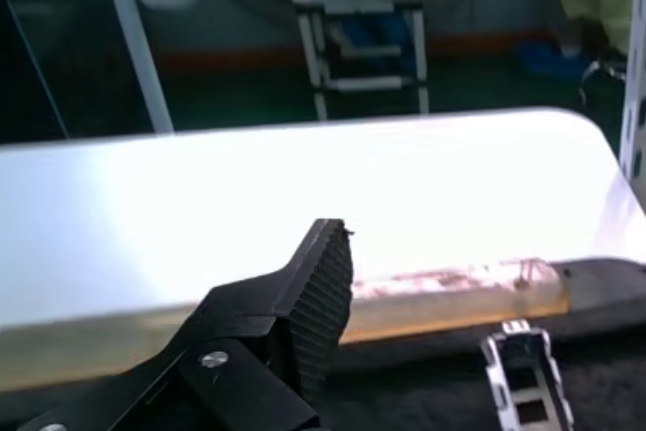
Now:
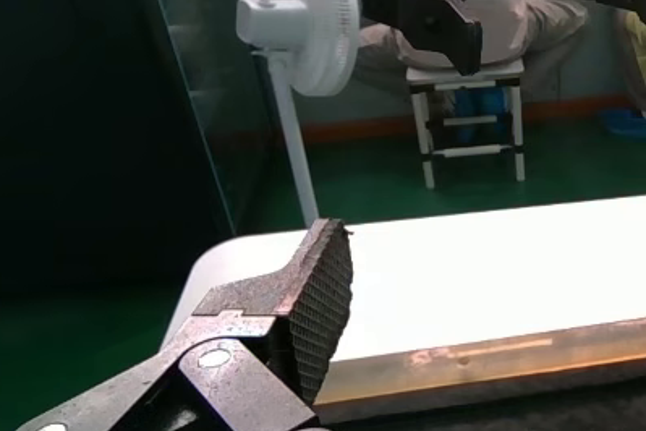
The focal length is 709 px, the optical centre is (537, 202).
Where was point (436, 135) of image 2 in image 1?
[333, 67]
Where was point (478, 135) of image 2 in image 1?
[380, 68]
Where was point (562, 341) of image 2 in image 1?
hidden
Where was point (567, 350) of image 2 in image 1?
hidden
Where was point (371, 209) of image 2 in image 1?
hidden
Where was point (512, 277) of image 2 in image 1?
[289, 213]
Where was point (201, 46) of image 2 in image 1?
out of view
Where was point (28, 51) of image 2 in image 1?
out of view
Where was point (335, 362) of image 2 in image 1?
out of view
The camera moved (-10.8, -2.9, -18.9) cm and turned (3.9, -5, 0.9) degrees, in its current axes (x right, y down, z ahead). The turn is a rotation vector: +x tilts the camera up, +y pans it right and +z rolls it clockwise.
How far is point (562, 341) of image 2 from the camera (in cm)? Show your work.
Match in image 1: hidden, so can't triangulate
Estimated depth ≈ 60.0 cm
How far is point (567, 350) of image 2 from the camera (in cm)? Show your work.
Match in image 1: hidden, so can't triangulate
Estimated depth ≈ 58.9 cm
